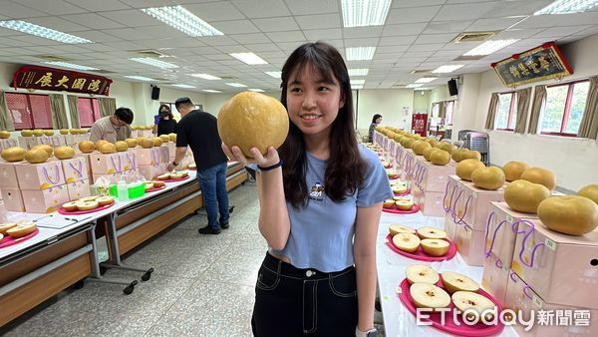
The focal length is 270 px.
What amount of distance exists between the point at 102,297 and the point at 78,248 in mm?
459

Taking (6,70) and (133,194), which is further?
(6,70)

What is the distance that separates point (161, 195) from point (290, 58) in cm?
317

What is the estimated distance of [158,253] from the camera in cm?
298

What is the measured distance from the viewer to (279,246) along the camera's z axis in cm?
83

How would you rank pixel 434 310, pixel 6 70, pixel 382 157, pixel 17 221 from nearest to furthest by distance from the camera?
pixel 434 310, pixel 17 221, pixel 382 157, pixel 6 70

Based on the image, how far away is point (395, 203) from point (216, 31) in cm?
421

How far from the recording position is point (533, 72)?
20.1ft

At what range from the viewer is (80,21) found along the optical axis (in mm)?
4133

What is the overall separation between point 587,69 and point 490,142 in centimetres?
368

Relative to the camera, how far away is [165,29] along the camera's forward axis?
450 centimetres

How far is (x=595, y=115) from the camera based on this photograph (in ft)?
15.2

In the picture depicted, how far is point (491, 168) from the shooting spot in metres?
1.32

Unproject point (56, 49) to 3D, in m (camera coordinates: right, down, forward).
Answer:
(-5.12, -2.51, 5.77)

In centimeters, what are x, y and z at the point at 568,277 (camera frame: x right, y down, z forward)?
(78, 31, 79)

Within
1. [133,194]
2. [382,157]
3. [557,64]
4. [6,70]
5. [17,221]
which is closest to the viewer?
[17,221]

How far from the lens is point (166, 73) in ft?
29.1

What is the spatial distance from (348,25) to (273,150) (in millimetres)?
4417

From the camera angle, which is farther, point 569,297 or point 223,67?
point 223,67

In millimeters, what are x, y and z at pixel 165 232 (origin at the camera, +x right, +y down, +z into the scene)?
(-1716, 829, 3523)

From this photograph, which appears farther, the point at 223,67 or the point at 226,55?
the point at 223,67

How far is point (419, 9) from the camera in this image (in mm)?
3664

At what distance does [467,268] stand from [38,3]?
17.5 ft
